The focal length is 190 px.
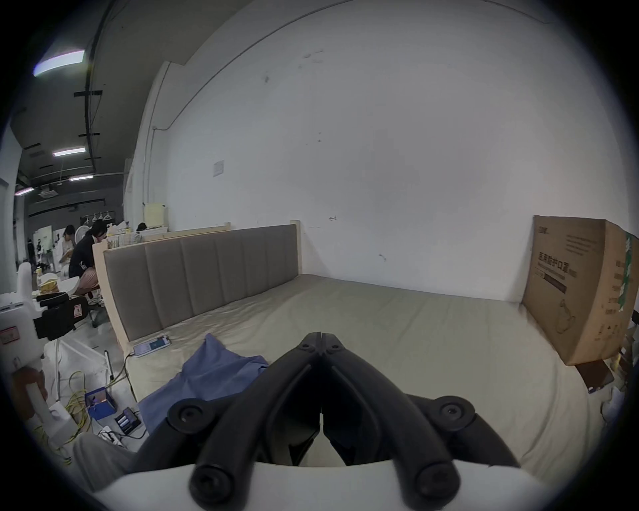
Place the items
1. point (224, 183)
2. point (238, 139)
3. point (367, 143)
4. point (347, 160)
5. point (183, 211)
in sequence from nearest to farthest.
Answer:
point (367, 143) < point (347, 160) < point (238, 139) < point (224, 183) < point (183, 211)

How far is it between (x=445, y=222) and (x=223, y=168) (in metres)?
2.046

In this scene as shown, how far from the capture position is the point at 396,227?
1.015 meters

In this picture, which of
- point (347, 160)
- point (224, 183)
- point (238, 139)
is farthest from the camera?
point (224, 183)

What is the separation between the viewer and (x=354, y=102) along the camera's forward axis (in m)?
0.960

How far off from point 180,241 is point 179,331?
0.360m

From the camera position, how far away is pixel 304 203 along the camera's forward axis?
1296mm

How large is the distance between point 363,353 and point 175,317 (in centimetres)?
74.0

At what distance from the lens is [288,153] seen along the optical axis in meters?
1.290

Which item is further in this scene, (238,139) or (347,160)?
(238,139)

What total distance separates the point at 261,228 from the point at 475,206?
3.893 ft

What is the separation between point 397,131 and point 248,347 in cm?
127.3

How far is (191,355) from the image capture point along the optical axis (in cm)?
45.8

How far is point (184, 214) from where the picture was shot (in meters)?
2.392

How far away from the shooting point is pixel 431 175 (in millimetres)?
856

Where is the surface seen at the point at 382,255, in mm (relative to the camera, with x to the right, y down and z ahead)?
(379, 0, 1089)

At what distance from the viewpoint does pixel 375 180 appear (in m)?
1.025

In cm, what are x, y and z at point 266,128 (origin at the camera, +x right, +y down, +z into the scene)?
(-45.8, -110.2, 135.6)

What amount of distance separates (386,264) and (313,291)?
45.7cm

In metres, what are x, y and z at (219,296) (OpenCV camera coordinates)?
(-0.475, 0.191, 0.807)

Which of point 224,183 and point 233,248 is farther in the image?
point 224,183

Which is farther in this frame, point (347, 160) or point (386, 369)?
point (347, 160)

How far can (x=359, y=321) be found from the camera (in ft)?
2.321
